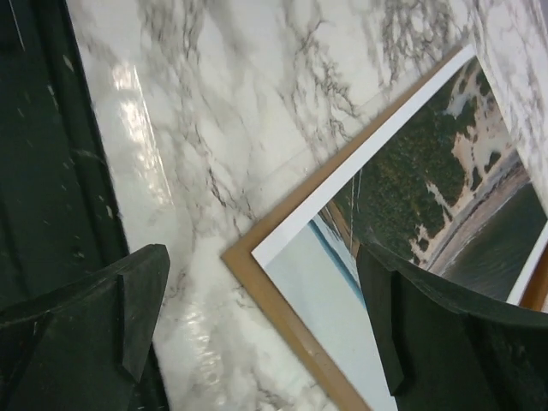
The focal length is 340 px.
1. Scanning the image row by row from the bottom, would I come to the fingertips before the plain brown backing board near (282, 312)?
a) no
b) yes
a) no
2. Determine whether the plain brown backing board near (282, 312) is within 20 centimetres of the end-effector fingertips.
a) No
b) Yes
b) Yes
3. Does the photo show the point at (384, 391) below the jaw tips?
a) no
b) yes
b) yes
